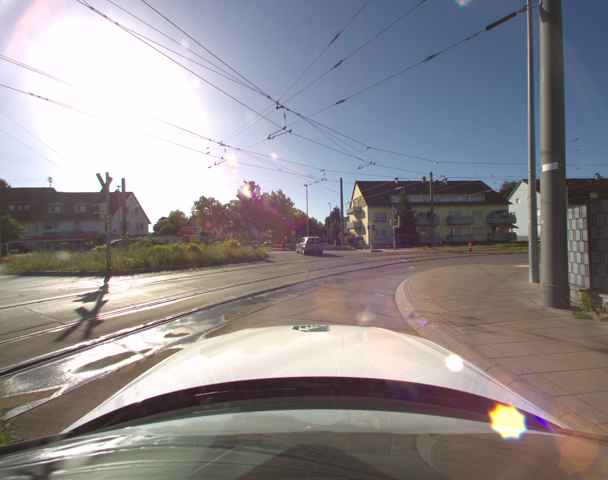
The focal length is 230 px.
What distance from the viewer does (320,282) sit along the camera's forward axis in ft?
25.7

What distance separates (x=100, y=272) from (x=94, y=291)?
12.3ft

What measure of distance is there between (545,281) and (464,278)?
287 centimetres

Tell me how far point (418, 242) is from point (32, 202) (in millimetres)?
62168

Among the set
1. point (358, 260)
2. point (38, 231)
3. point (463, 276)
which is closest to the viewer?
point (463, 276)

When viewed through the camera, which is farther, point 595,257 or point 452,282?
point 452,282

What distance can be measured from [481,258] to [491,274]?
819cm

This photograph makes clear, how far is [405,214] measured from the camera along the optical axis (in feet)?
104

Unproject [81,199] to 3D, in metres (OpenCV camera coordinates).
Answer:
(-38.94, -6.57, 39.05)

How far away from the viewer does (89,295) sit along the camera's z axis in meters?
6.47

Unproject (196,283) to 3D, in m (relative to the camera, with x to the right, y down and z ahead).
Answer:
(-3.92, 1.54, 8.00)

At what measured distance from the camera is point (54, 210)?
37.0m

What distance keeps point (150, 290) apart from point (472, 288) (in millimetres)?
8881

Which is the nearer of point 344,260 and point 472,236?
point 344,260

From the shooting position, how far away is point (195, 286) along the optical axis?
740 centimetres

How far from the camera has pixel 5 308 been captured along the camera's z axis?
215 inches

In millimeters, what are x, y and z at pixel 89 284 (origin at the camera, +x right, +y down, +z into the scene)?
(-7620, 1589, 7924)

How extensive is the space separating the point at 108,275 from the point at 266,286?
7.67 meters

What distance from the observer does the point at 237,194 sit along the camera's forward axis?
150ft

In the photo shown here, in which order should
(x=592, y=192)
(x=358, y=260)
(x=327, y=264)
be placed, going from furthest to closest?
(x=592, y=192) → (x=358, y=260) → (x=327, y=264)

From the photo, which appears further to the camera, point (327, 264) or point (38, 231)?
point (38, 231)

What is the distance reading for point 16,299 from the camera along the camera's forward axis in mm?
6219

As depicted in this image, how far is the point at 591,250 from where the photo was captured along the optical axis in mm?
3752
